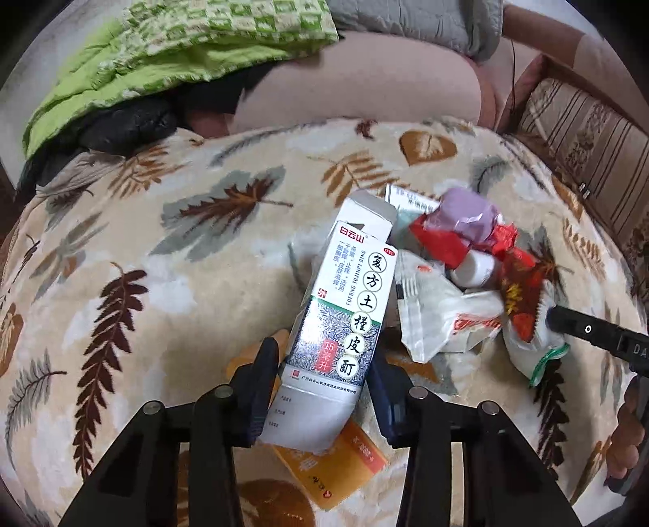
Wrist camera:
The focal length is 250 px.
**Who's farther from the camera here, pixel (262, 136) or the tall white printed medicine carton at pixel (347, 308)?**
pixel (262, 136)

**Of the flat orange box at pixel (337, 458) and pixel (144, 190), which has the smaller depth?**
the flat orange box at pixel (337, 458)

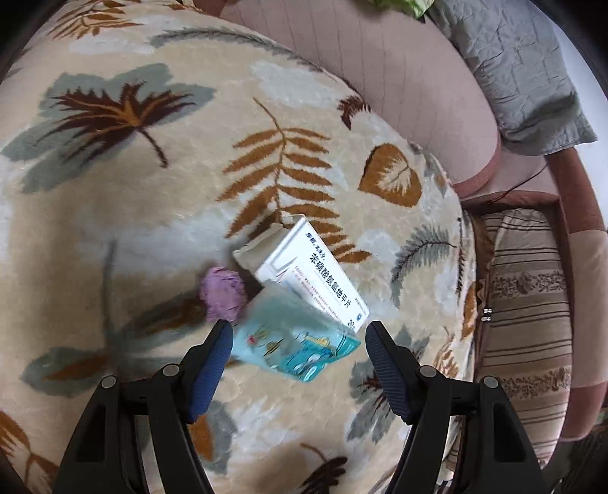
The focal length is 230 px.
**Who's farther from the camera here, the teal tissue packet at pixel (296, 346) or pixel (299, 275)?**
pixel (299, 275)

**Of the pink cushion at pixel (399, 84) and the leaf-patterned blanket at pixel (152, 213), which has the smaller depth?**
the leaf-patterned blanket

